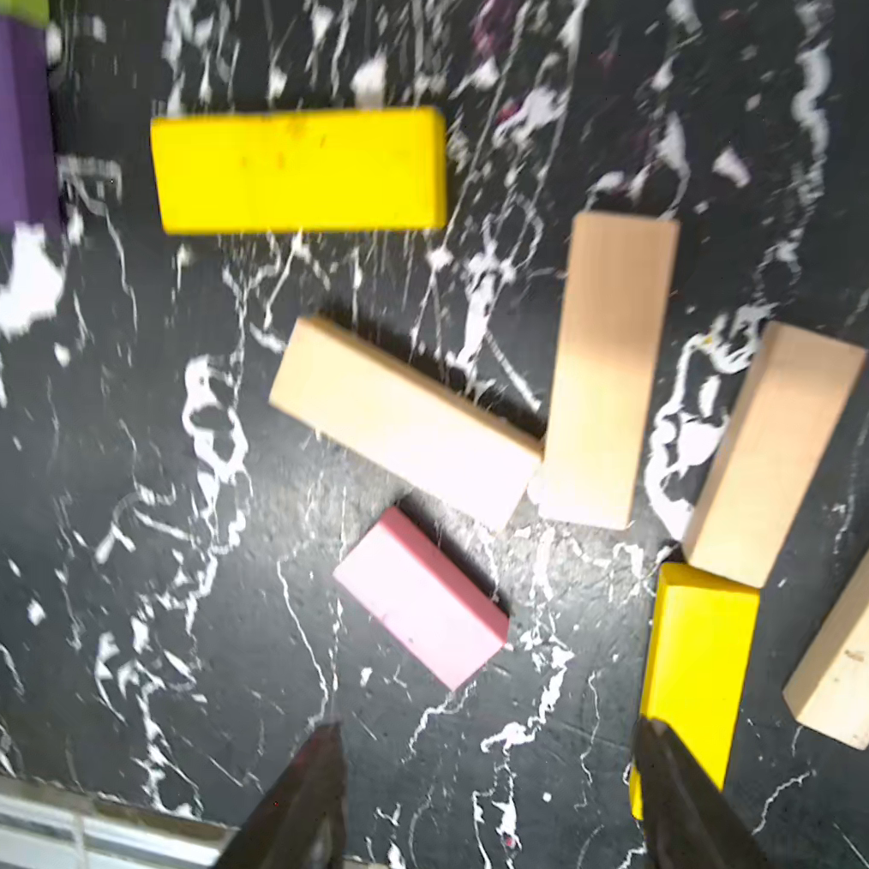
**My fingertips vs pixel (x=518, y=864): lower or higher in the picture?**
higher

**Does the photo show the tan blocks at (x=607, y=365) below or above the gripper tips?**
above

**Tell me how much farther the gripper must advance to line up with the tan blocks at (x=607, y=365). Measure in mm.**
100 mm

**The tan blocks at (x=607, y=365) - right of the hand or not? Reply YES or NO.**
YES

